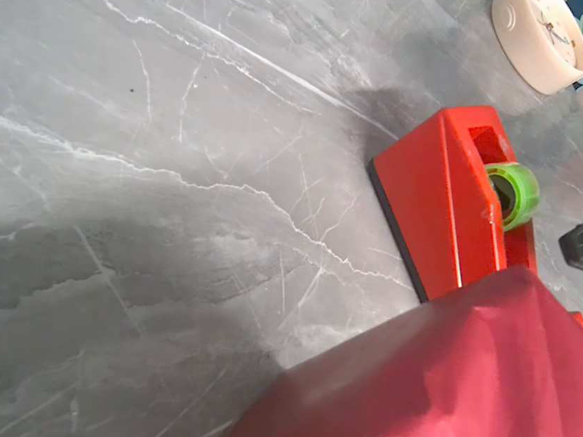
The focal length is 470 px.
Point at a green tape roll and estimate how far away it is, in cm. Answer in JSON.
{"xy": [511, 177], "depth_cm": 27.3}
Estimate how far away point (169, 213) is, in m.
0.225
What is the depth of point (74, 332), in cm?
18.6
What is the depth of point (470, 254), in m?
0.271
